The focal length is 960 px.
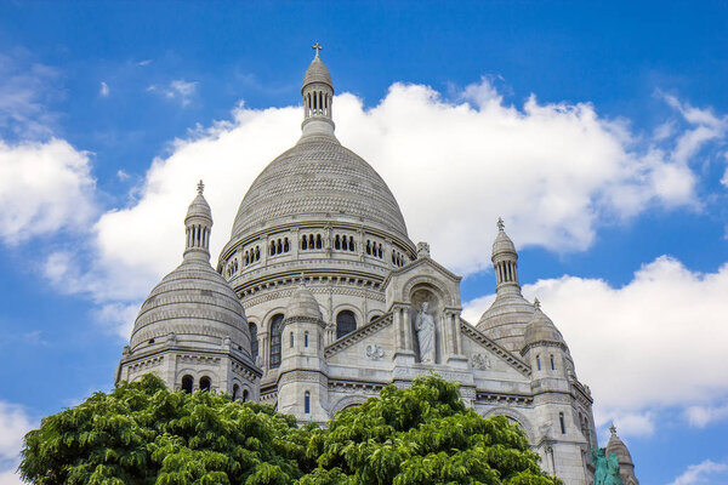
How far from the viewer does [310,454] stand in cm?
2947

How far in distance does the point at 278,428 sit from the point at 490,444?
7168mm

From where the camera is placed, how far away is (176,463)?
25.2 meters

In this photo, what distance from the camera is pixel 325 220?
197 ft

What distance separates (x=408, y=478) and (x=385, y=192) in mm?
41488

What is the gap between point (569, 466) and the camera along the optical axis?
1597 inches

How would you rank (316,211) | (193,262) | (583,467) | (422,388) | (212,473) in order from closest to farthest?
(212,473) < (422,388) < (583,467) < (193,262) < (316,211)

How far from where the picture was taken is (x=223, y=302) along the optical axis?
4791 centimetres

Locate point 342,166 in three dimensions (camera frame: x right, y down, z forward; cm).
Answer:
(-143, -511, 6481)

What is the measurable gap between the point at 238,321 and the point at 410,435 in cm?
2147

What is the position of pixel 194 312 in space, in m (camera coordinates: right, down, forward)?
(-8.17, 3.37, 46.44)

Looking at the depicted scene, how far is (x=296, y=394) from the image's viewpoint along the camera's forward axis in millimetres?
39062

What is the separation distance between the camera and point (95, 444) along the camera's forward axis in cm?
2561

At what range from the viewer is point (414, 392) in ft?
97.6

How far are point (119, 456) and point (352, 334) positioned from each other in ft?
59.5

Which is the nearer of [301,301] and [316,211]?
[301,301]

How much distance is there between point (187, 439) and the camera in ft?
89.6

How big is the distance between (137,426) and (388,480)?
7.09 metres

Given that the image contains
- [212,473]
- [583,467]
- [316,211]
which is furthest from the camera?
[316,211]

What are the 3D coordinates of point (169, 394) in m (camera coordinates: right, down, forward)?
(-5.65, 4.42, 27.91)

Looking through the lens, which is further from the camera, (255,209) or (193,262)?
(255,209)

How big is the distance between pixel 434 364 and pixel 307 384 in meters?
6.30

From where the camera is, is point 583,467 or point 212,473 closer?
point 212,473
